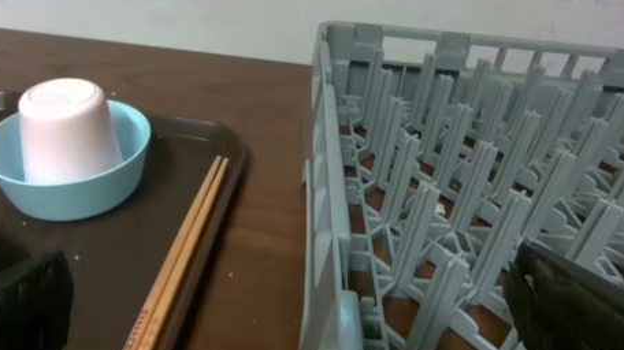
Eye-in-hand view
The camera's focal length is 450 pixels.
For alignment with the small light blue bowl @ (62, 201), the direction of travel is left.
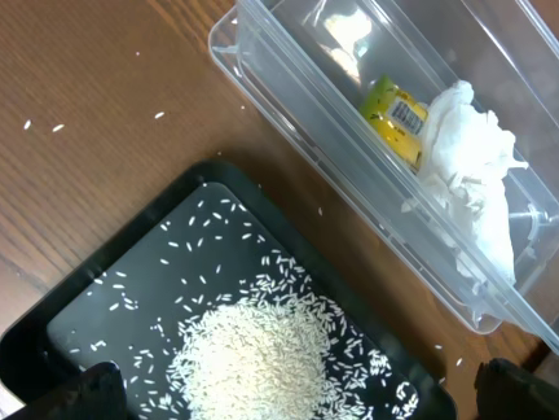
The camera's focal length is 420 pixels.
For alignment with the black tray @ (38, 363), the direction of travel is left.
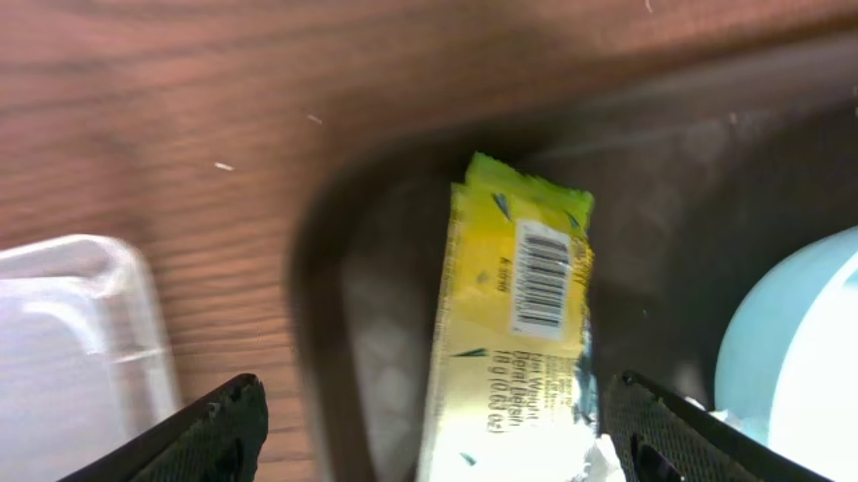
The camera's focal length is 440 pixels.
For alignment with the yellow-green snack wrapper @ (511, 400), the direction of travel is right.
